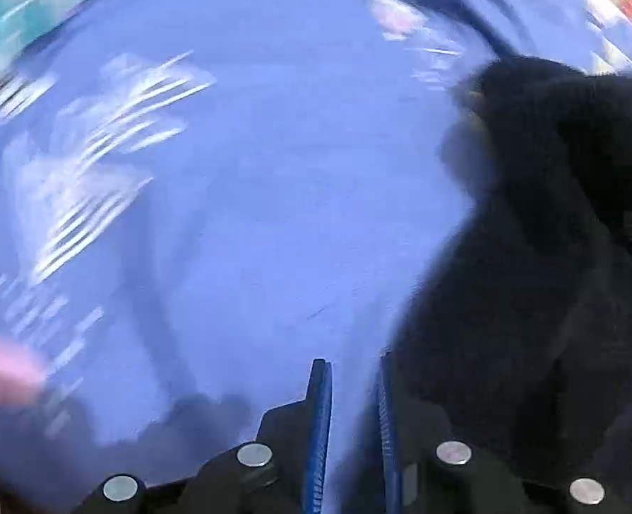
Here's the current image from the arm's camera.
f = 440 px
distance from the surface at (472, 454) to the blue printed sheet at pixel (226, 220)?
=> 0.232 metres
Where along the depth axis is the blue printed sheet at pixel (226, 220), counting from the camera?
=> 0.278 metres
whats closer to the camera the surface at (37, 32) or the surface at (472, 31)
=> the surface at (37, 32)
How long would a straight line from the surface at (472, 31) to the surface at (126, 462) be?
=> 0.593 metres
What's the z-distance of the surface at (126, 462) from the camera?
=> 0.189 metres
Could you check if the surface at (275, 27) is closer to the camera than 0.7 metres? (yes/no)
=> yes
